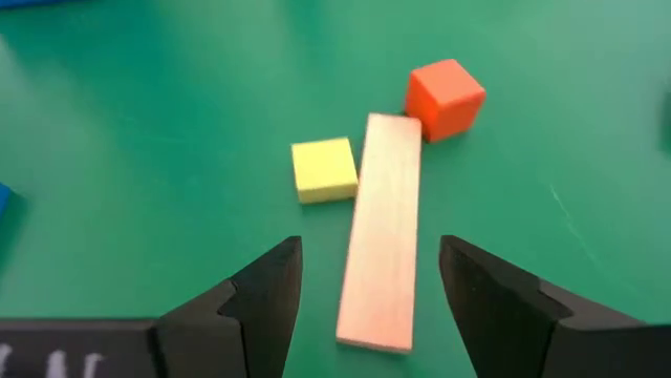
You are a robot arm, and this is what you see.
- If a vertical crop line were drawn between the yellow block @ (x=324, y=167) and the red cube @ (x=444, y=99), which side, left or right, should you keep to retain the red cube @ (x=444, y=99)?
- Right.
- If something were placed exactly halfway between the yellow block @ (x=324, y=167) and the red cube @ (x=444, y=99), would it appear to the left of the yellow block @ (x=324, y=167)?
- No.
